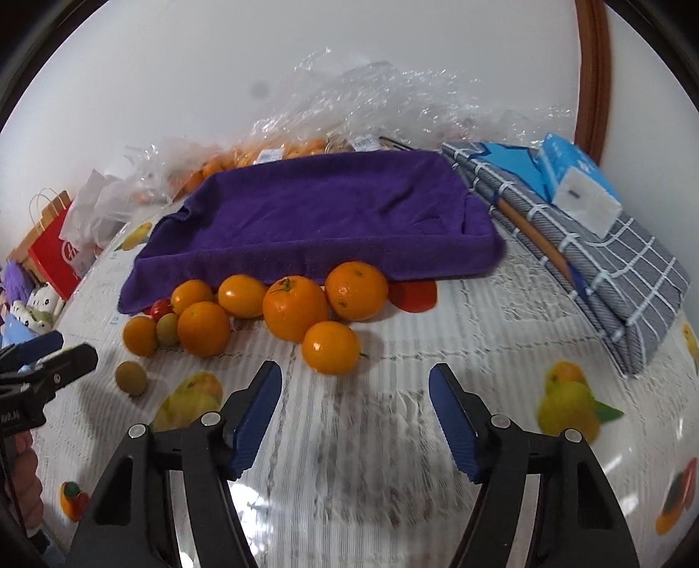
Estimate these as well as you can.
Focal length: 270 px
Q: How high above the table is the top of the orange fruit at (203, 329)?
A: Approximately 2.9 cm
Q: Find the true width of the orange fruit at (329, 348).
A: Approximately 3.2 cm
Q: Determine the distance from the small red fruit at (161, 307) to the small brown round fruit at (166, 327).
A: Approximately 2.8 cm
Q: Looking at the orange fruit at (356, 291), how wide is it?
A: Approximately 4.0 cm
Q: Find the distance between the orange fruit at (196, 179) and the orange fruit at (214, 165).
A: Approximately 4.3 cm
